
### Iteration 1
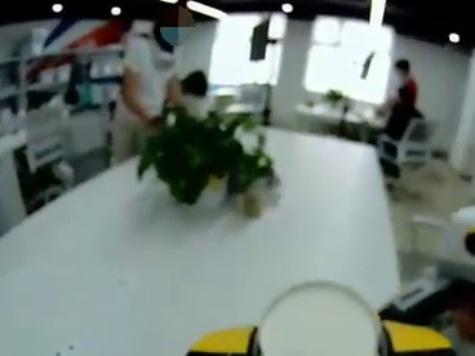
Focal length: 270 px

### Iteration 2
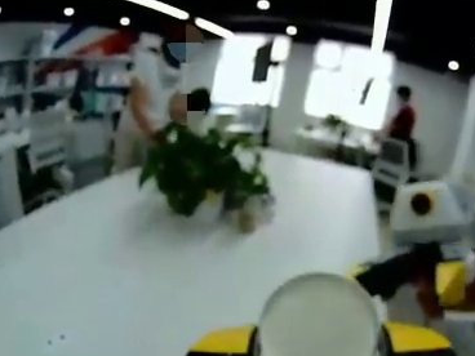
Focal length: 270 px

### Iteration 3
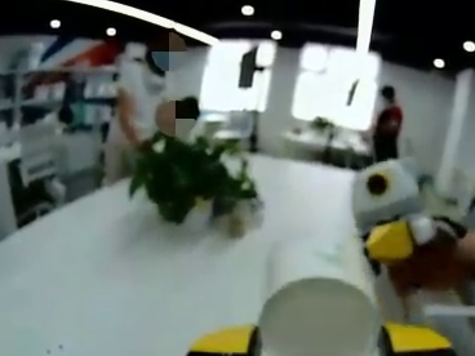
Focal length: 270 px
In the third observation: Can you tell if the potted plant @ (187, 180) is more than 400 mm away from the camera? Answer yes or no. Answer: yes
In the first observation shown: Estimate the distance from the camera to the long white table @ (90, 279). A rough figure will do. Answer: 546 mm
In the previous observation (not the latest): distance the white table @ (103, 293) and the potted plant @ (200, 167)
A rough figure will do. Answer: 395 mm
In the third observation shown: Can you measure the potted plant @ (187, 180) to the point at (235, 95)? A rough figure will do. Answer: 4931 mm
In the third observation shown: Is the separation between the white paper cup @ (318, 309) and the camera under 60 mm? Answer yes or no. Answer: no
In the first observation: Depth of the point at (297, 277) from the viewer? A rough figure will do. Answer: 563 mm
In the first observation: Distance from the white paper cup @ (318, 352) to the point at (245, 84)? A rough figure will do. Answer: 5330 mm
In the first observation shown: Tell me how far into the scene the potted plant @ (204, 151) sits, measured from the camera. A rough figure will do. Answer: 690 mm
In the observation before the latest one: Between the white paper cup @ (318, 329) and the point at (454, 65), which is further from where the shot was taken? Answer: the point at (454, 65)
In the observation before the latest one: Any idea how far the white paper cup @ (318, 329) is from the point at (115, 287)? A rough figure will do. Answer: 575 mm
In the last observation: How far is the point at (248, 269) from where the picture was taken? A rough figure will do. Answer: 688 mm
